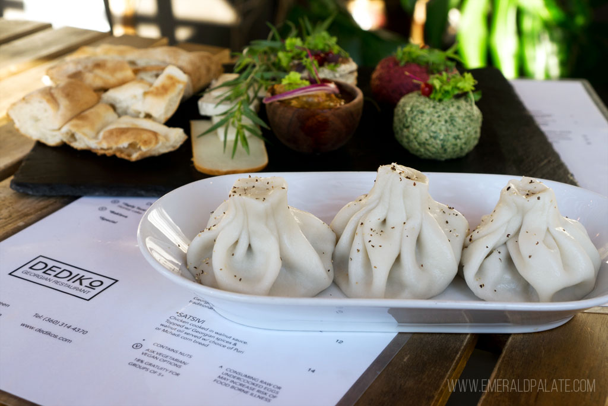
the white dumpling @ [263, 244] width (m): 0.079
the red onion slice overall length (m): 0.058
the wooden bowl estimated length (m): 0.068
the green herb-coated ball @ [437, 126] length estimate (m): 0.068
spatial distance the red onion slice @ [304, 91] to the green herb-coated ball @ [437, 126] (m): 0.105
